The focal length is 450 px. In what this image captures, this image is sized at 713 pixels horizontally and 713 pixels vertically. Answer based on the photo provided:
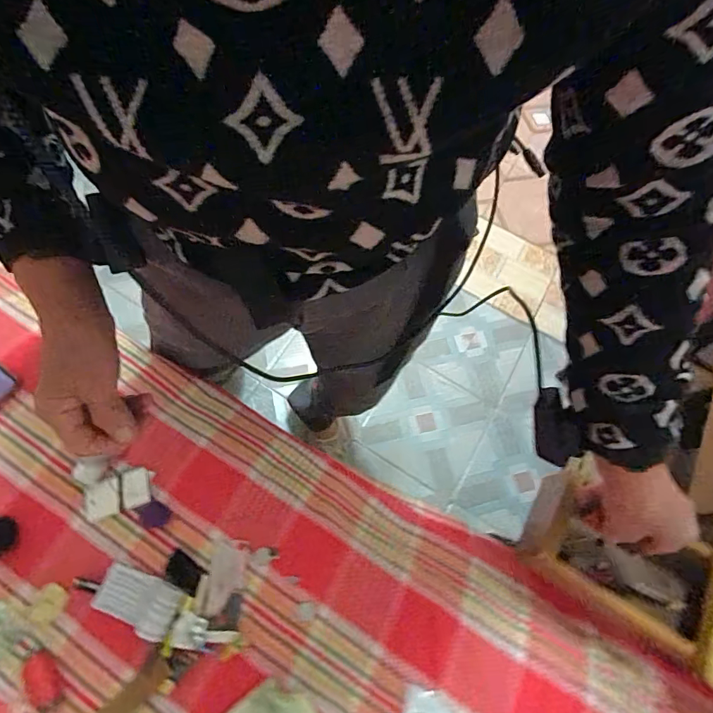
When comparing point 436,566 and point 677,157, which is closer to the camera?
point 677,157

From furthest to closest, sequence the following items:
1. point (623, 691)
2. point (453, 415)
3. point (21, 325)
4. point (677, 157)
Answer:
1. point (453, 415)
2. point (21, 325)
3. point (623, 691)
4. point (677, 157)

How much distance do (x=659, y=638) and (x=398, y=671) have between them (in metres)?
0.299

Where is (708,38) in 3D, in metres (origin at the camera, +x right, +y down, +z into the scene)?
(0.148, -0.134, 0.193)

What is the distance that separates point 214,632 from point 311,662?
0.109 meters

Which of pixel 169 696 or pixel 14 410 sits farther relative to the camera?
pixel 14 410

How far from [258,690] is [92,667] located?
0.571 feet

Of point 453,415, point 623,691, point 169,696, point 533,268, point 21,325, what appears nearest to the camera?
point 169,696

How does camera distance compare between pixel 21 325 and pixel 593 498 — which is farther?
pixel 21 325

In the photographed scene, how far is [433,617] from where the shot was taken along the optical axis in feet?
1.699

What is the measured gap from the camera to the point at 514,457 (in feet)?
4.277

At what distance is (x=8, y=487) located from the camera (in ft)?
1.716

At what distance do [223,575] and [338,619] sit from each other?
0.450 feet

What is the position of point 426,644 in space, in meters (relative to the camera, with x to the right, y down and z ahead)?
(0.074, 0.313, 0.506)

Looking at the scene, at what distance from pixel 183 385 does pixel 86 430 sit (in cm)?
25.6

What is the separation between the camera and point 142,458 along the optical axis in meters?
0.552

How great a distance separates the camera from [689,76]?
0.681 ft

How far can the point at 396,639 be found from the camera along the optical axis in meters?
0.505

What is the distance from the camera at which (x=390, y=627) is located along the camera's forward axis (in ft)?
1.669

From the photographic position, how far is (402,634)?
507 millimetres

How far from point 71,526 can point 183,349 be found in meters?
0.254

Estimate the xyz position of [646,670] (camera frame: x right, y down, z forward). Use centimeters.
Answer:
(31.6, 34.4, 52.2)

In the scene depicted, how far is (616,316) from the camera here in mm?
332
